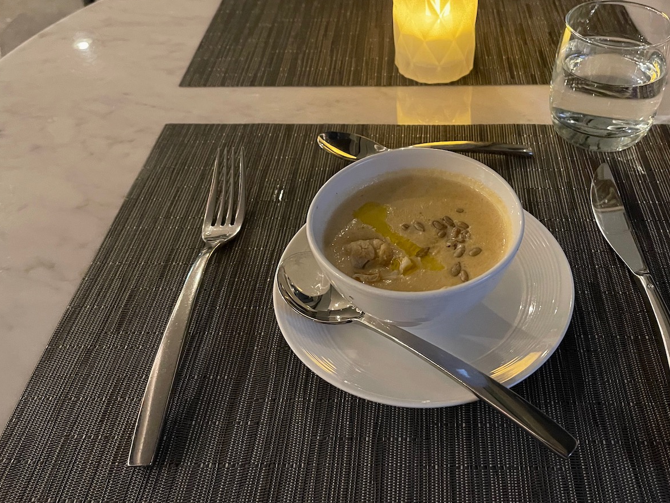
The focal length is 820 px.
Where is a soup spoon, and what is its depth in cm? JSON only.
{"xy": [340, 311], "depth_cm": 49.3}
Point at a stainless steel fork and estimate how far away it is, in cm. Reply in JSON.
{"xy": [180, 317], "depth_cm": 51.5}
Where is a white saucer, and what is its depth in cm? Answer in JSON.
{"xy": [466, 336], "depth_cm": 48.9}
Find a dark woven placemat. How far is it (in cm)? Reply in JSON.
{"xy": [356, 16], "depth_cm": 83.5}
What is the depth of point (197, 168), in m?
0.640
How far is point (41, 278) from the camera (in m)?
0.548
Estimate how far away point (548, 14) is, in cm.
83.2
